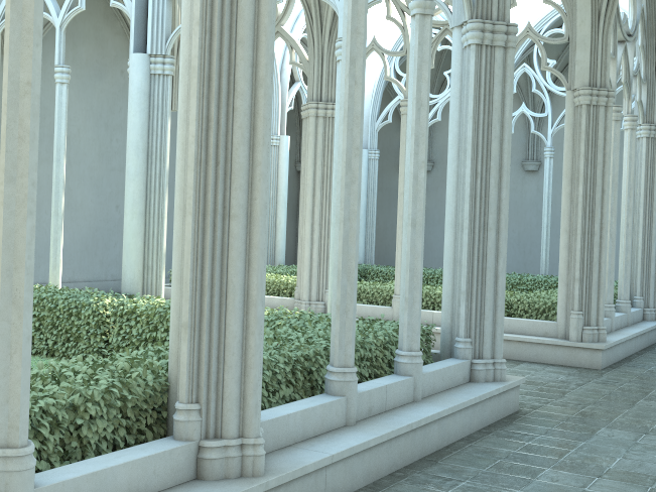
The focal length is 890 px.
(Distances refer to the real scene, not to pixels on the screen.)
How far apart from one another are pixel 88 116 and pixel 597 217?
43.4ft

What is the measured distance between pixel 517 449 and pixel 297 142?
23.3 meters

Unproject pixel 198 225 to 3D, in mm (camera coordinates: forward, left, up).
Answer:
(5294, 777, 123)

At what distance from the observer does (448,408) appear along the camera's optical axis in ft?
25.9

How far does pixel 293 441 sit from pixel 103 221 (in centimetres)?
1715

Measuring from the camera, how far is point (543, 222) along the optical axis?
22.5 m

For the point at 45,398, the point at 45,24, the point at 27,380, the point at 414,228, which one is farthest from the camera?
the point at 45,24

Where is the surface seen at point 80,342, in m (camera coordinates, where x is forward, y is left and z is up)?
(10.96, 3.09, -1.20)

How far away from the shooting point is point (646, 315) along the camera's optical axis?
17.4 meters

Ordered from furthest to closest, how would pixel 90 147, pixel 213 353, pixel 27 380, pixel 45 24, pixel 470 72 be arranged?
pixel 90 147 → pixel 45 24 → pixel 470 72 → pixel 213 353 → pixel 27 380

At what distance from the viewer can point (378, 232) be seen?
29.3 meters

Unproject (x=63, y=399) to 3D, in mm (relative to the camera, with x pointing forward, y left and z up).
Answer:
(5129, 1540, -897)

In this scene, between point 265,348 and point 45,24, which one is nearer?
point 265,348

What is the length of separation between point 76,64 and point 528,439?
16.4 m

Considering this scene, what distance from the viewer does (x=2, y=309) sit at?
13.3 ft

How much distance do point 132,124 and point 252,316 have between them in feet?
22.2

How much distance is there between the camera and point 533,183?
26.8 m

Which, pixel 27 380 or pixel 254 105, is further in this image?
pixel 254 105

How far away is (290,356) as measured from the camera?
276 inches

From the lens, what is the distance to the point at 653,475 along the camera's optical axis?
7.39m

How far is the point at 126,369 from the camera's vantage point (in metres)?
5.59

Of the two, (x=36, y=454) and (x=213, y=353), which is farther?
(x=213, y=353)

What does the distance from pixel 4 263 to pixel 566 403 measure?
7.74 metres
